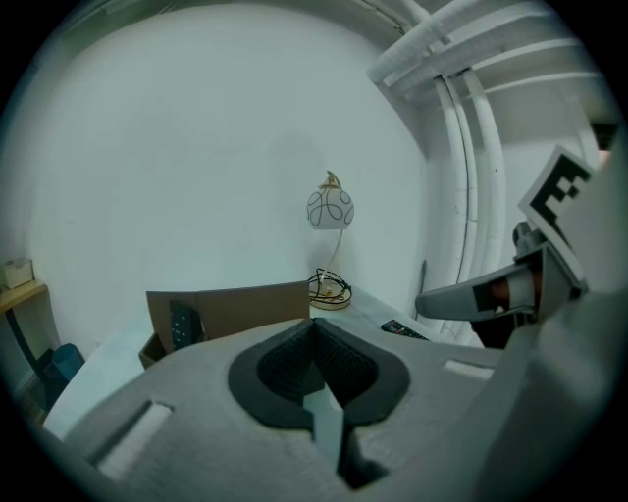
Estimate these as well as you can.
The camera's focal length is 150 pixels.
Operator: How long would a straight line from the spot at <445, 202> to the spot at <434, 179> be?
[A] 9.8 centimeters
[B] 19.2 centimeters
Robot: B
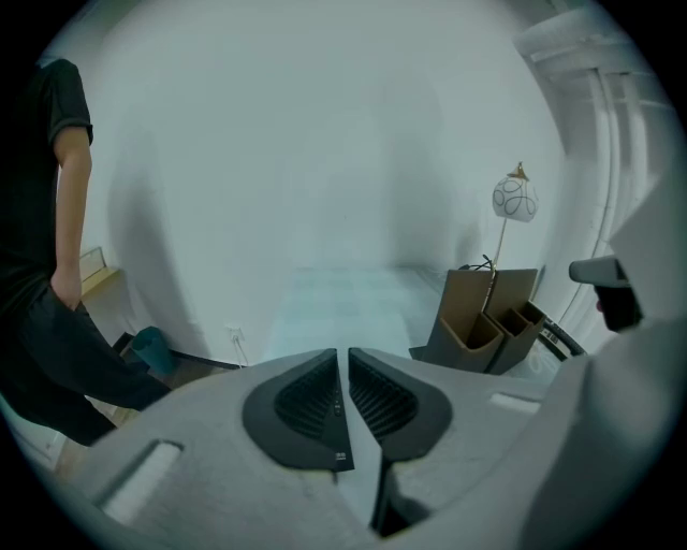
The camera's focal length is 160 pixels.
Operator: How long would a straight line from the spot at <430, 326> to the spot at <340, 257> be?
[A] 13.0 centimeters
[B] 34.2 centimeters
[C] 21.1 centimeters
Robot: B
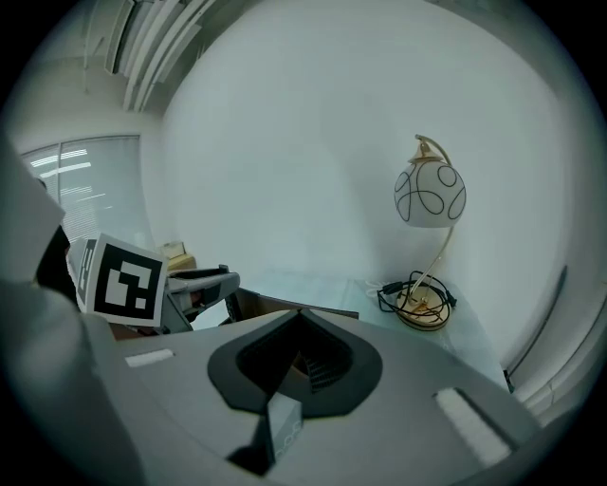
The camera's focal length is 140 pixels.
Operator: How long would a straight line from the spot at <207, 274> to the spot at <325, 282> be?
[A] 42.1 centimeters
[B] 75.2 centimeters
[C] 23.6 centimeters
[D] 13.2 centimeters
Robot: A
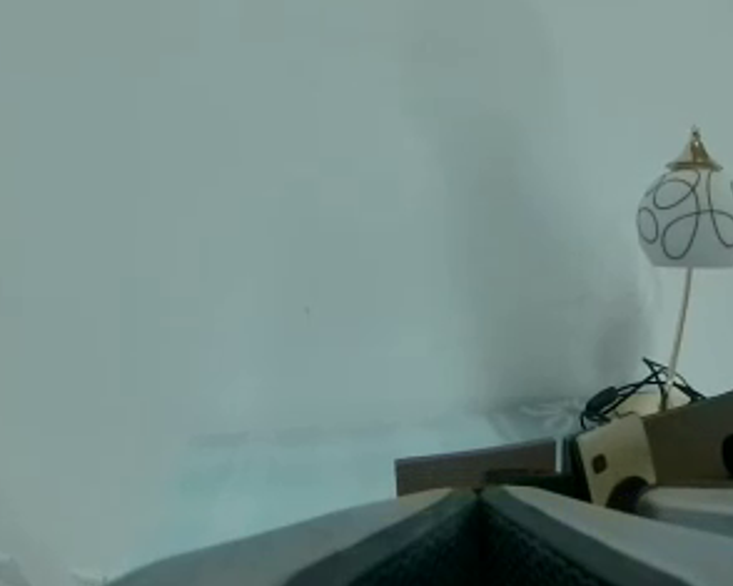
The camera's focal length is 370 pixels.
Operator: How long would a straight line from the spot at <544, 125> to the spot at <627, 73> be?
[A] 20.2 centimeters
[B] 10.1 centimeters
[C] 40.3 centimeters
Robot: A
